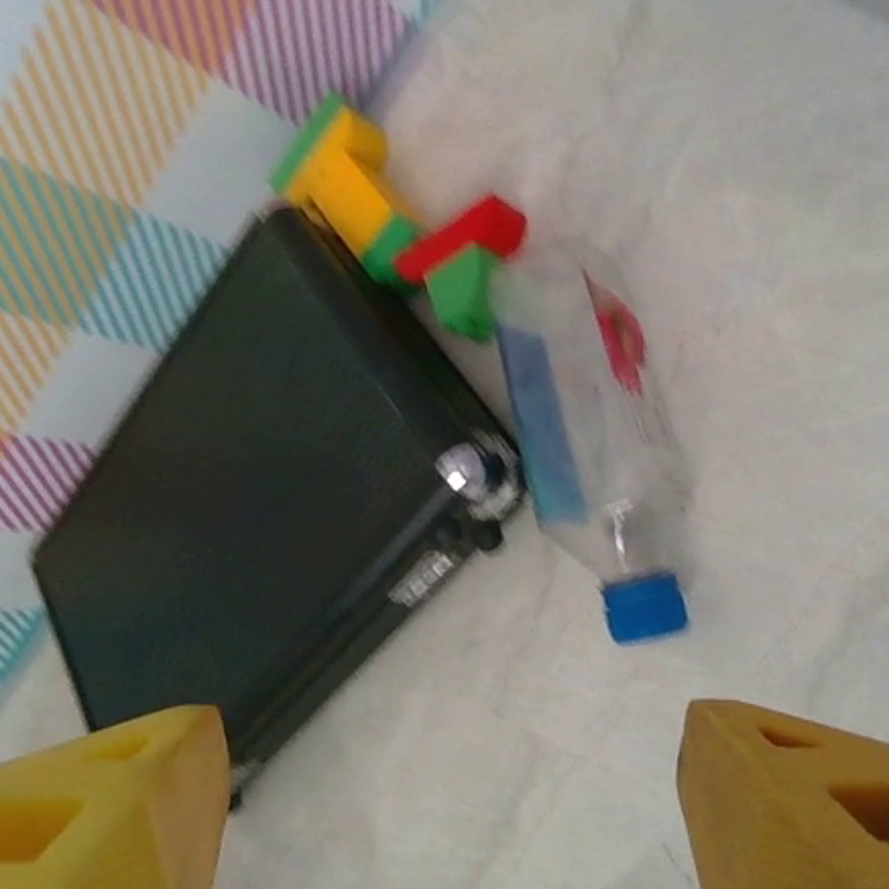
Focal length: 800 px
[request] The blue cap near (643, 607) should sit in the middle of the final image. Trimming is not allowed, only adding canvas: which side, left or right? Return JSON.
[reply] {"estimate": "right"}
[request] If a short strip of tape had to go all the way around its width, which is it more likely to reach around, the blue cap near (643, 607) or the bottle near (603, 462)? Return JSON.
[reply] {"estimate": "the blue cap"}
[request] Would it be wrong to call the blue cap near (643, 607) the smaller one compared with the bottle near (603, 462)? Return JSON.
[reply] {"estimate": "no"}
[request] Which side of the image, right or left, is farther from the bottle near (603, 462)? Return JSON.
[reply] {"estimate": "left"}
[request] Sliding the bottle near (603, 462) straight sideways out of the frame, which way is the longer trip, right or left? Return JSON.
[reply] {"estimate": "left"}
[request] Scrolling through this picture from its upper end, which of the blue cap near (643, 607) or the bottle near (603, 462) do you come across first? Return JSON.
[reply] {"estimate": "the bottle"}
